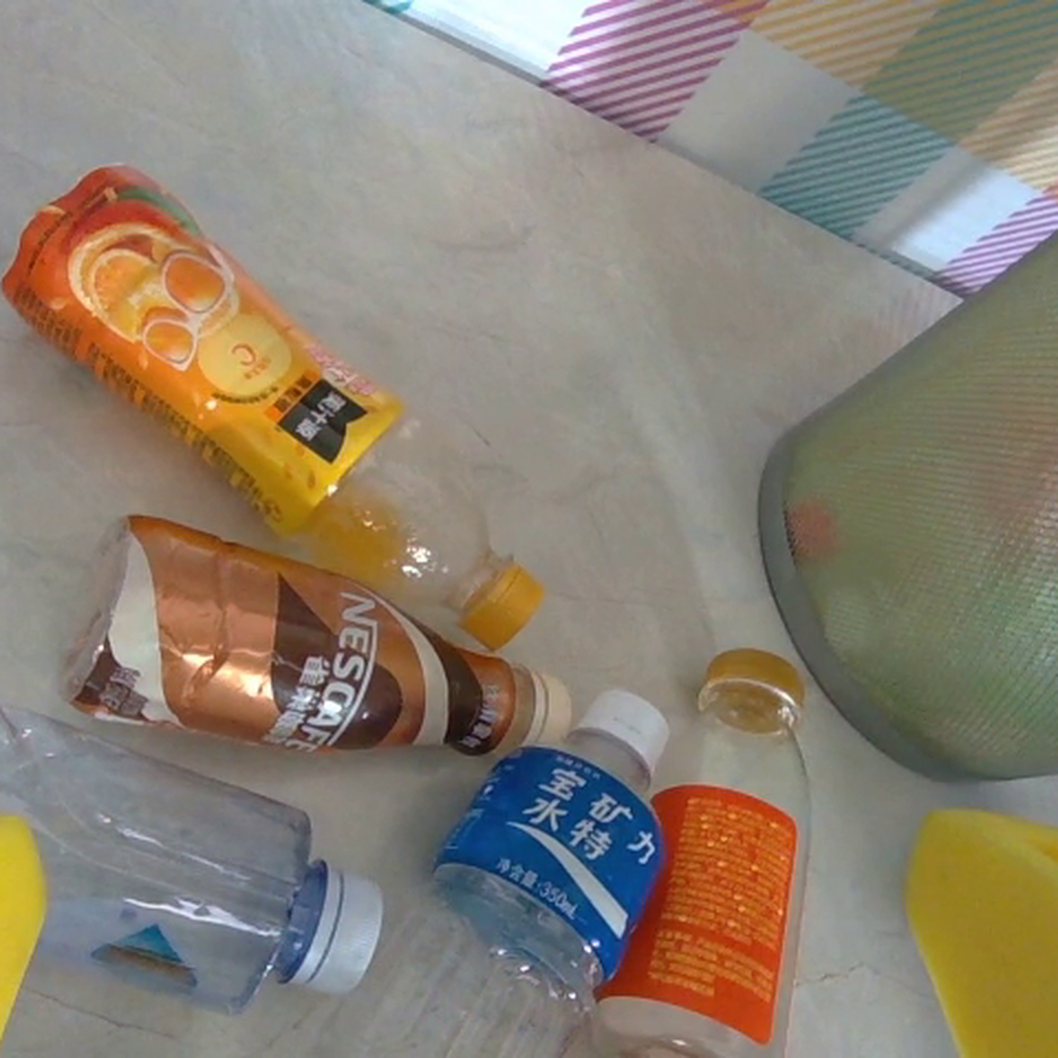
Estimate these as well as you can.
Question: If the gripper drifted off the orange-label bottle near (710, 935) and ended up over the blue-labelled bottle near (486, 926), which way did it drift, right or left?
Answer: left

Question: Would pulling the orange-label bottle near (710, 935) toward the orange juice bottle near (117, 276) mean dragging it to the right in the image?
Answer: no

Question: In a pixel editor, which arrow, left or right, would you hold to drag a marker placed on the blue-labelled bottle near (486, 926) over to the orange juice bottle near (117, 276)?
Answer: left

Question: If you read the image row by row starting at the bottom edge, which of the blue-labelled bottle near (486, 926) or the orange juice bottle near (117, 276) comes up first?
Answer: the blue-labelled bottle

